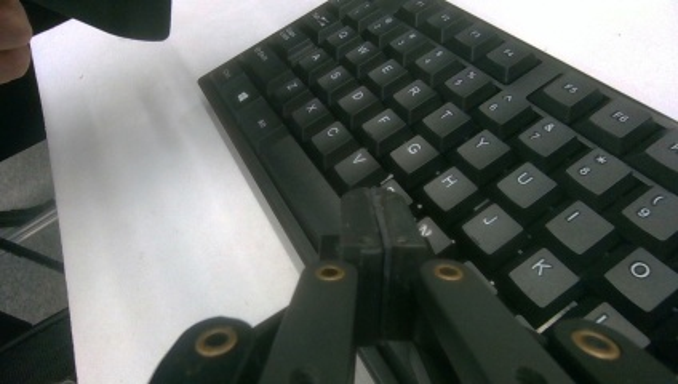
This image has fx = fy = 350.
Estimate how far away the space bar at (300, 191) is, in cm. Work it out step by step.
Physical size ≈ 1.6 cm
Endpoints: (286, 201), (323, 178)
Size in the image = √((323 − 286)² + (201 − 178)²) = 44 px
Depth = focal length × physical size / size in the image = 350 × 1.6 / 44 = 12.7 cm
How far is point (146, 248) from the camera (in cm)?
15.5
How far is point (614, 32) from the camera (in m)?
0.167
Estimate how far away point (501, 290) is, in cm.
10.1
